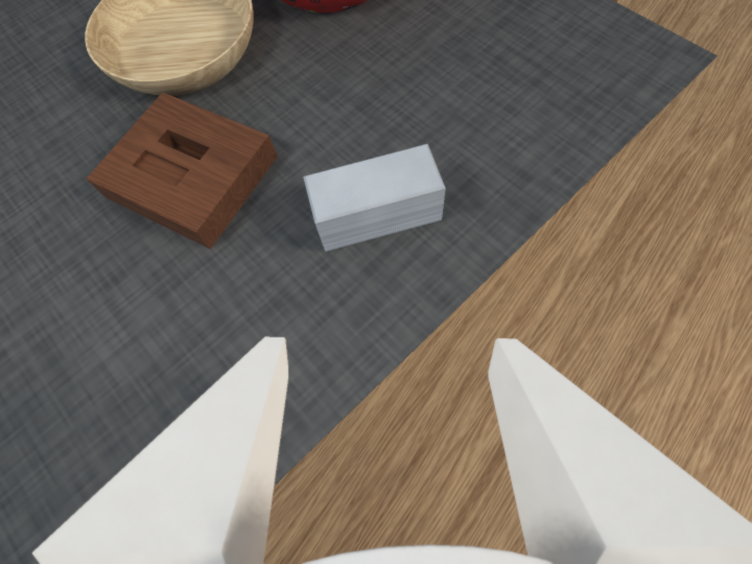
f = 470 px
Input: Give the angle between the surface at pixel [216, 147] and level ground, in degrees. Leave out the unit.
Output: 0
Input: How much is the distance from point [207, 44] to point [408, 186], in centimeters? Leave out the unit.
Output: 20.9
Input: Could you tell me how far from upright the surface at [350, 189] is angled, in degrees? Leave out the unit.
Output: 90
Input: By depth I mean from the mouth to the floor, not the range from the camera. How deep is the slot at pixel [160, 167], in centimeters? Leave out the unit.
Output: 0.3
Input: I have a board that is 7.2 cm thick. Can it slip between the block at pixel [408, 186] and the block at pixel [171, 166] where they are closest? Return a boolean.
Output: False
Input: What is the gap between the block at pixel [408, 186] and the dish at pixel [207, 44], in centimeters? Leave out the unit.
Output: 11.8
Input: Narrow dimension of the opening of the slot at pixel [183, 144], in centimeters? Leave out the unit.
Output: 1.0
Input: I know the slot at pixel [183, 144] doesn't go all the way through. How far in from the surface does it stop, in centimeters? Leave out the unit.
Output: 1.3
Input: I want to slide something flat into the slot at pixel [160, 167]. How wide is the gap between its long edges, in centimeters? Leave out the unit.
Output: 1.3
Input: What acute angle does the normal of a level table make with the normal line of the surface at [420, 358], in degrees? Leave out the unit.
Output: 0
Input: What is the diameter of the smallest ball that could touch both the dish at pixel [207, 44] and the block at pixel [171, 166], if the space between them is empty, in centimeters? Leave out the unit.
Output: 0.6
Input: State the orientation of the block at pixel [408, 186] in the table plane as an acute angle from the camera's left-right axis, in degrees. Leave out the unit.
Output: 15
